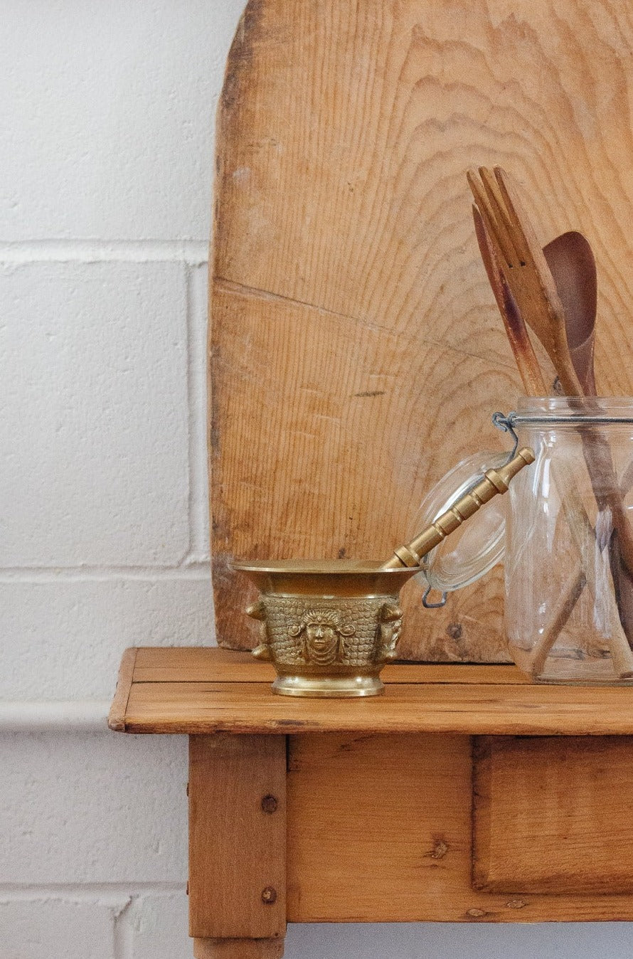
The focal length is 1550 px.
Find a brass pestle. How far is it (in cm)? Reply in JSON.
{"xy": [460, 512], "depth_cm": 91.7}
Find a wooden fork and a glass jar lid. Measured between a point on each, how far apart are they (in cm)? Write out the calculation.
Wooden fork: at (523, 269), depth ≈ 92.3 cm
Glass jar lid: at (467, 536), depth ≈ 96.6 cm
Gap across the image ≈ 16.4 cm
Depth gap = 96.6 - 92.3 = 4.3 cm
Distance = √(gap across the image² + depth gap²) = √(16.4² + 4.3²) = 17.0 cm
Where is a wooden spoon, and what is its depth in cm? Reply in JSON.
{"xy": [577, 299], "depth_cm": 96.7}
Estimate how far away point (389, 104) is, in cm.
106.3
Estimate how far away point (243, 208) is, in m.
1.048
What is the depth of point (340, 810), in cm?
88.6
